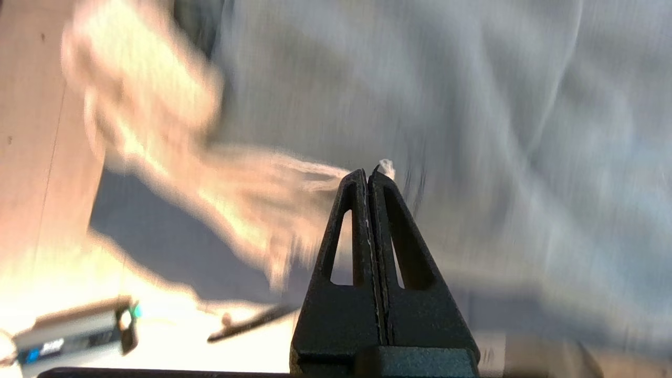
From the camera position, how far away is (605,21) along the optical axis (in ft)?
0.624

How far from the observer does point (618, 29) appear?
7.52 inches

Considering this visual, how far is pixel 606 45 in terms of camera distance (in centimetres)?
19.2

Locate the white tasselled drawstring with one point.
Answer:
(158, 137)
